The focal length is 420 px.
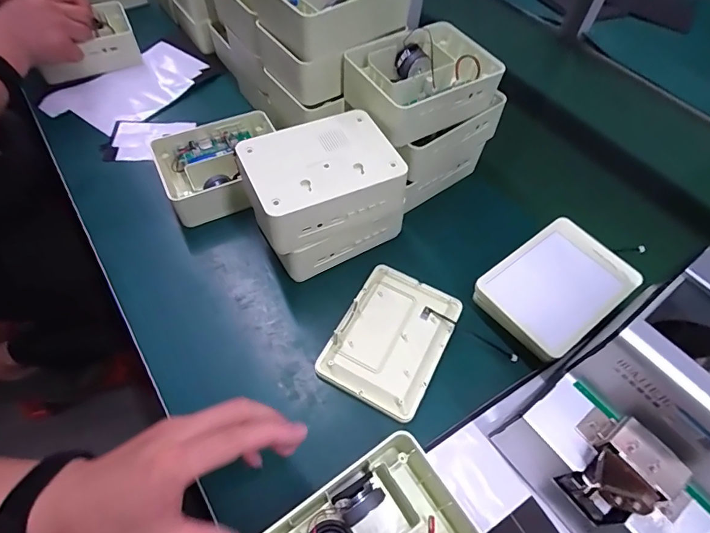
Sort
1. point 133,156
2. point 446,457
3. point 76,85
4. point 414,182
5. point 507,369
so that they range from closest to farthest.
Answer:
point 446,457 < point 507,369 < point 414,182 < point 133,156 < point 76,85

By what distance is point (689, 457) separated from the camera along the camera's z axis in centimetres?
27.0

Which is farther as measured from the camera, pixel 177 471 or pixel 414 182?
pixel 414 182

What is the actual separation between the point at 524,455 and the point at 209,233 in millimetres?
389

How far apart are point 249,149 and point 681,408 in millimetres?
381

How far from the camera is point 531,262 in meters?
0.420

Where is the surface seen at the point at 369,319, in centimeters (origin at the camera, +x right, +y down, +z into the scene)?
(1.5, 5.2, 40.8)

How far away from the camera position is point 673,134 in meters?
0.755

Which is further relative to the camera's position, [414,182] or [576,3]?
[576,3]

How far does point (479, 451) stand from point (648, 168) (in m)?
0.730

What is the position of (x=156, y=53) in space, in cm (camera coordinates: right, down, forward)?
(-31.6, -34.0, 66.8)

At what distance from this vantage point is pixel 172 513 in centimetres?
25.9

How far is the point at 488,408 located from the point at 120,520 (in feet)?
0.960

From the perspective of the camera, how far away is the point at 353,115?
0.424 meters

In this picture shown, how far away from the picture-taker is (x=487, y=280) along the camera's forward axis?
406 mm

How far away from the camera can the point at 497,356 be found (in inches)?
16.05

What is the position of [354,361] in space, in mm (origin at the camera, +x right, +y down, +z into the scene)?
(0, 87, 382)

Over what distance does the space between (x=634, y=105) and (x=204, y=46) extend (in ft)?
2.489

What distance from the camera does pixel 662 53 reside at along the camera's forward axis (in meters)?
0.780

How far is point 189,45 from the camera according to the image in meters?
0.667

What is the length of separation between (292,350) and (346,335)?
0.054 m

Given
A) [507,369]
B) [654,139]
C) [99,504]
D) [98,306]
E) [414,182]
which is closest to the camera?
[99,504]

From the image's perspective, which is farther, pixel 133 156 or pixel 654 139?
pixel 654 139
